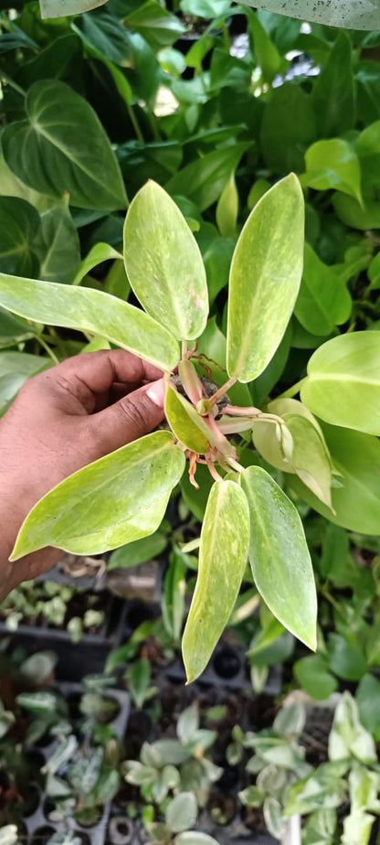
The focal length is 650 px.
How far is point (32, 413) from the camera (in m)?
0.493
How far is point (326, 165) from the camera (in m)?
0.594
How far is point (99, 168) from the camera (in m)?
0.591
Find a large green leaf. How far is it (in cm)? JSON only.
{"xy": [264, 278], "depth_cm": 41.8}
